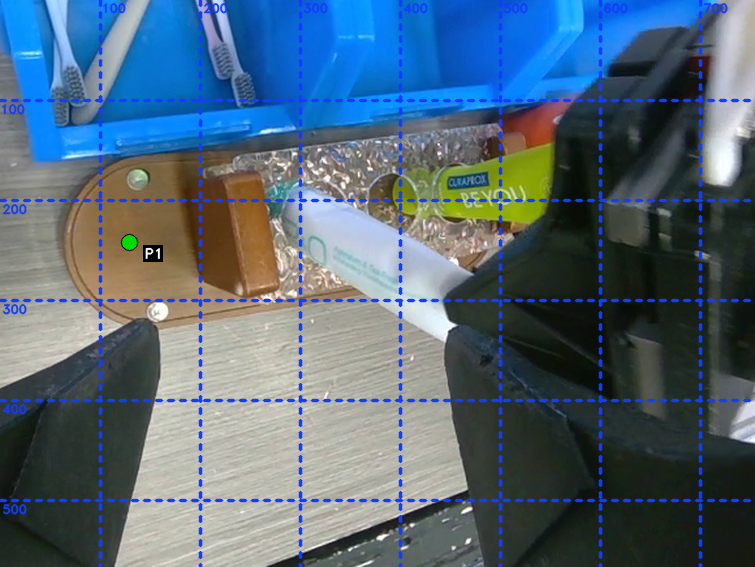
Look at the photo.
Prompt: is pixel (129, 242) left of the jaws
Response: yes

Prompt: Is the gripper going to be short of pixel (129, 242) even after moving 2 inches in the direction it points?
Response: yes

